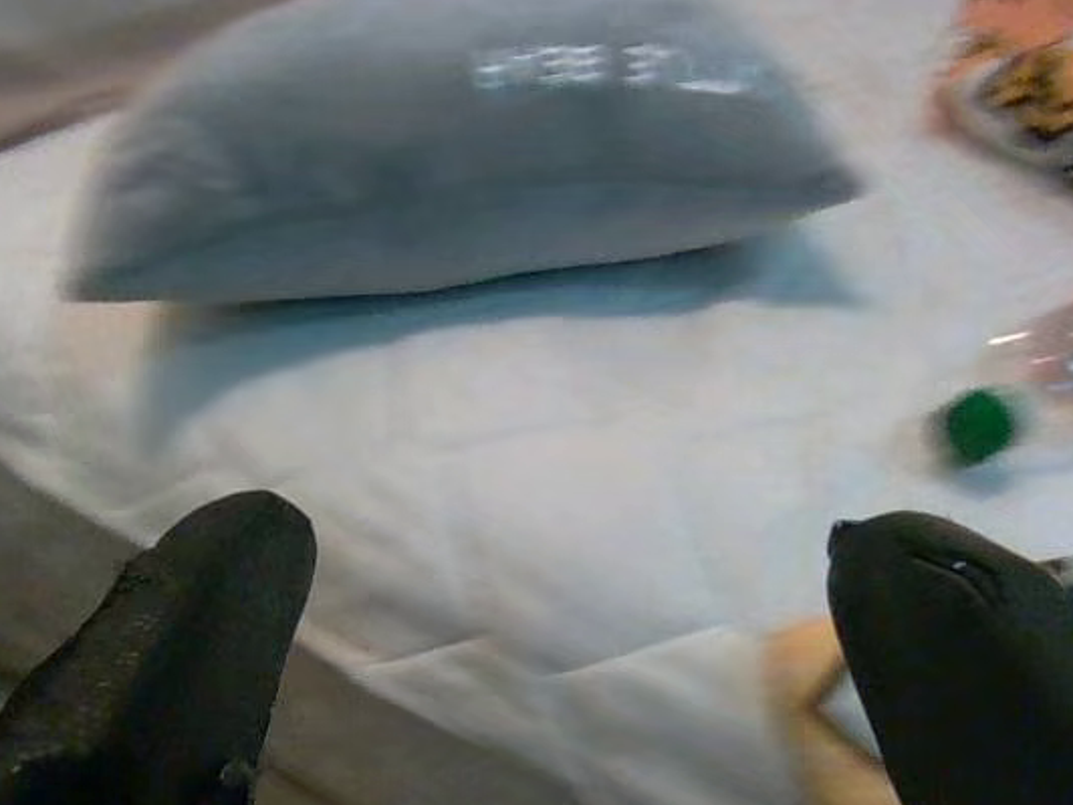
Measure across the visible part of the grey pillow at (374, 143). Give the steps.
True size ≈ 34.5 cm
Edge pixels: (108, 158), (817, 119)
Size in the image = √((817 - 108)² + (158 - 119)²) = 710 px
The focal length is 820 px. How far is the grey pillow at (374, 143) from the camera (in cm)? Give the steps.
Distance = focal length × true size / size in the image = 820 × 34.5 / 710 = 39.8 cm
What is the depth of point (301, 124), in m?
0.38
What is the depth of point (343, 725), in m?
0.44
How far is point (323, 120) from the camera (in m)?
0.38
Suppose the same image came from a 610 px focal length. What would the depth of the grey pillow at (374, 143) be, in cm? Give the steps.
Distance = focal length × true size / size in the image = 610 × 34.5 / 710 = 29.6 cm
